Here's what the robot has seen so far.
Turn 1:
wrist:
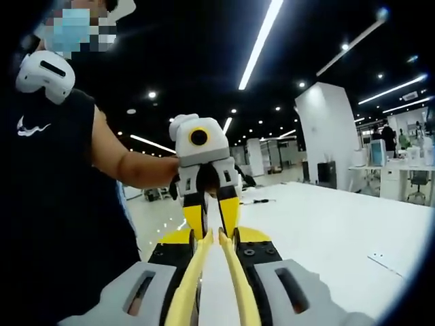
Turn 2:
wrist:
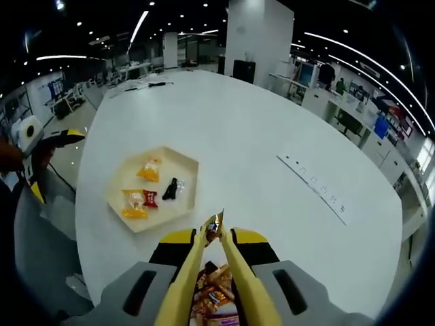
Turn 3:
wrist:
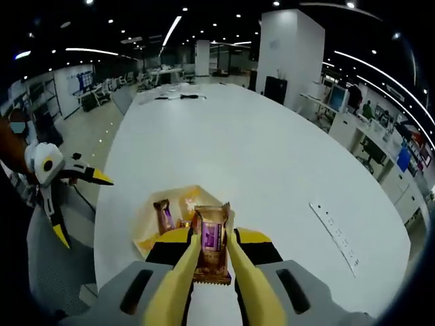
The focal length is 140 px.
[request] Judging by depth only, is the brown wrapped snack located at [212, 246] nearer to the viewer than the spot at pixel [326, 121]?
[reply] Yes
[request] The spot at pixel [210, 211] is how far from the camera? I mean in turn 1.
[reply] 1.21 meters
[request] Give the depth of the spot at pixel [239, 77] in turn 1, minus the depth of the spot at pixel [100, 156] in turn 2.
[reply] 2.09 meters
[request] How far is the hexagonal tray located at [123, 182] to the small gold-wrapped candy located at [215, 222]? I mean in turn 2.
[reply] 0.27 meters
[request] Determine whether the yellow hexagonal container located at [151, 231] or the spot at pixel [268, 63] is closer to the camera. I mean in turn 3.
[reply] The yellow hexagonal container located at [151, 231]
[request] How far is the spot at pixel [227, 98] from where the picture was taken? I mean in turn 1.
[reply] 3.20 meters
